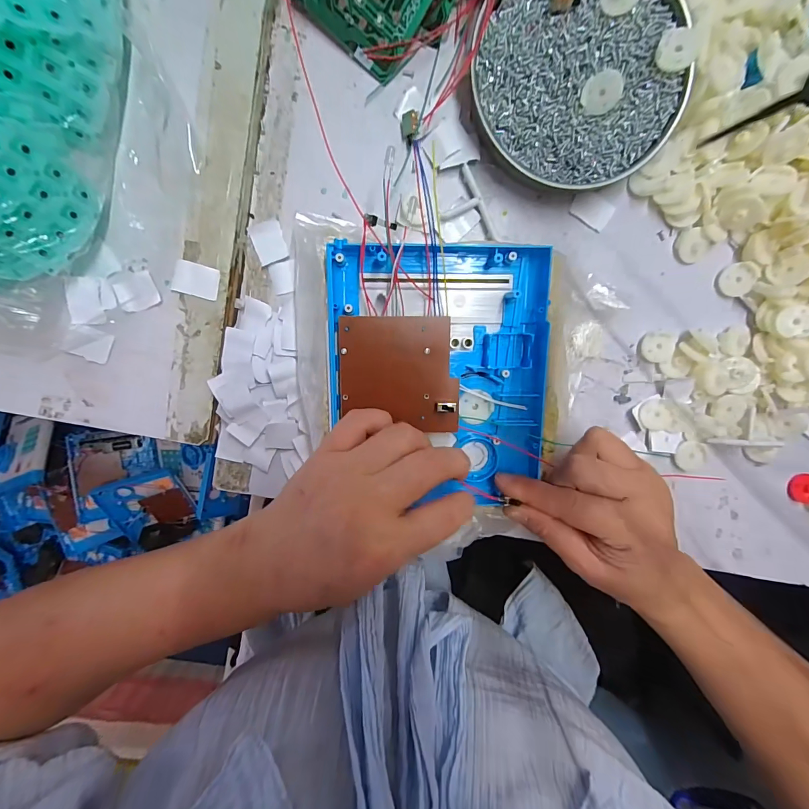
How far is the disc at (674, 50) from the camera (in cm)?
22.8
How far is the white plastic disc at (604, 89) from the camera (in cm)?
24.2
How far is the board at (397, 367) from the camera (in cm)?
23.2
